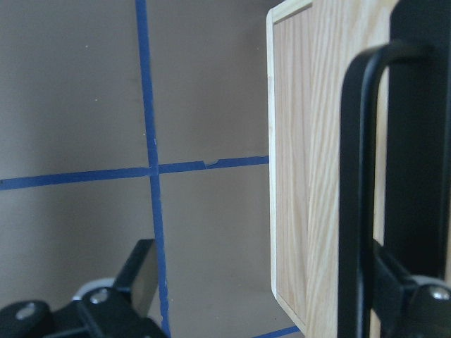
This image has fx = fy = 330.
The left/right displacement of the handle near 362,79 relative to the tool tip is 3.6 cm to the right.
